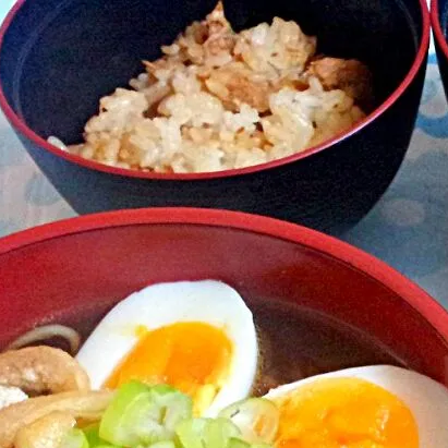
The camera sees the sliced green onion near x=143, y=414 at a depth of 29.6 cm.
The camera depth at the soft boiled egg half near x=372, y=446 is 30.1 cm.
Pixel x=282, y=271 appears at a camera distance of 31.9 cm.
Pixel x=201, y=245 sits 32.1 cm from the camera.
The segment joining the sliced green onion near x=143, y=414 and the soft boiled egg half near x=372, y=446 has a length of 5.3 cm.
